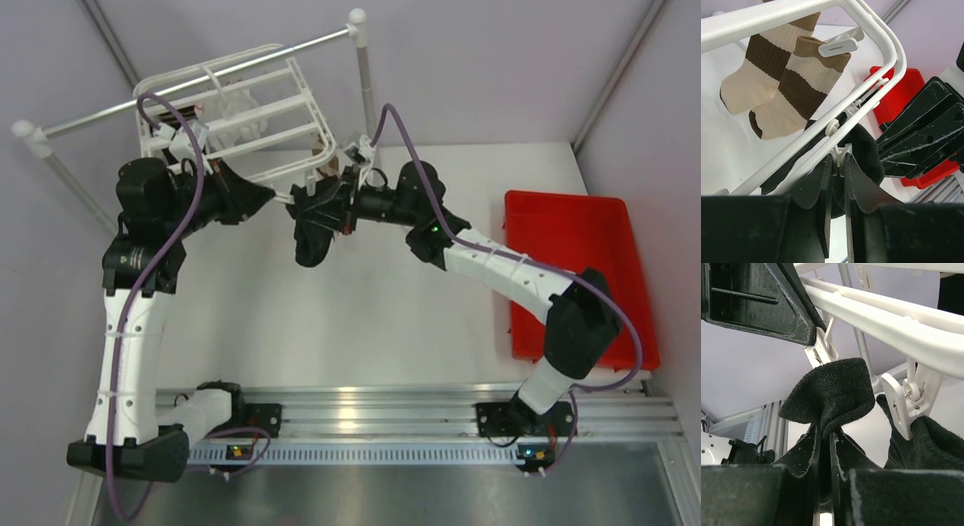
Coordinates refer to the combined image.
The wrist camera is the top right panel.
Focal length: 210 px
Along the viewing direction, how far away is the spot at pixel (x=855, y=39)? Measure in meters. 0.211 m.
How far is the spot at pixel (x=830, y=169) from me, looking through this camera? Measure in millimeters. 122 mm.
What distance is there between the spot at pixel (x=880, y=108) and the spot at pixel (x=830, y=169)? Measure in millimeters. 646 mm.
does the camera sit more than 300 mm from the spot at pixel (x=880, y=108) Yes.
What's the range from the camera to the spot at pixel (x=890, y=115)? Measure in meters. 0.704 m.
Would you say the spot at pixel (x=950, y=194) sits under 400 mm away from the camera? No.
